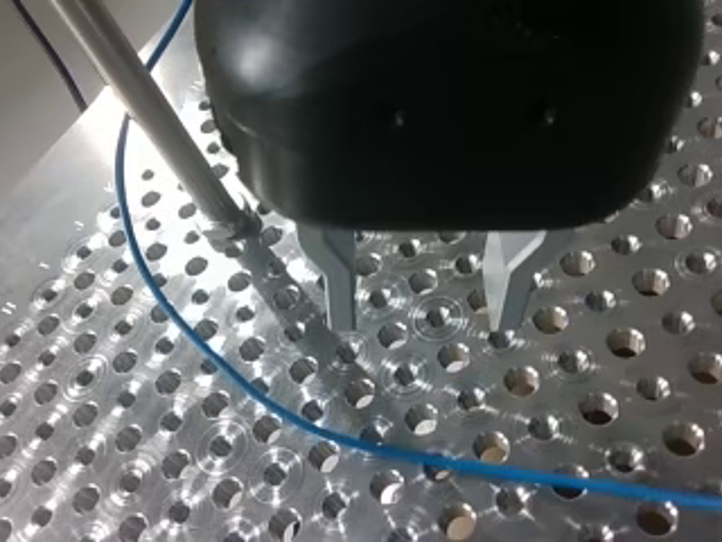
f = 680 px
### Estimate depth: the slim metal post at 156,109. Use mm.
197 millimetres

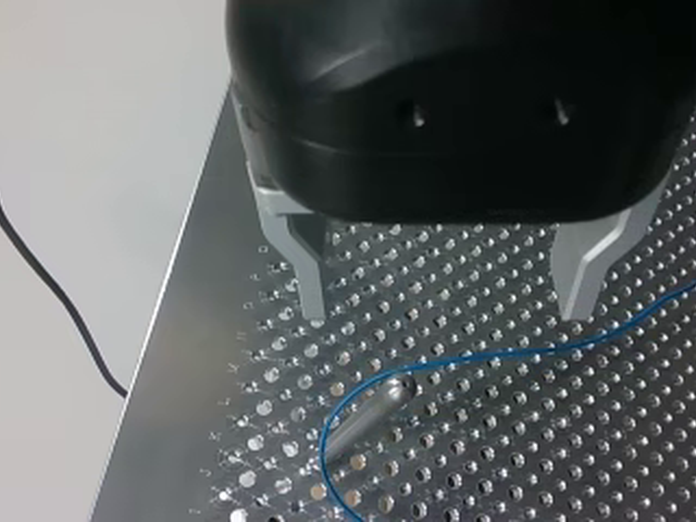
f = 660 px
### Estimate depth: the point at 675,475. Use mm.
423 millimetres

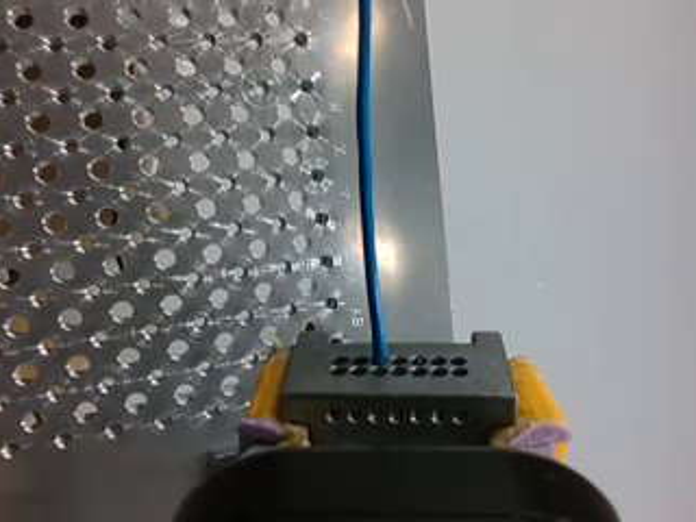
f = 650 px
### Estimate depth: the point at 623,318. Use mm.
1142 millimetres

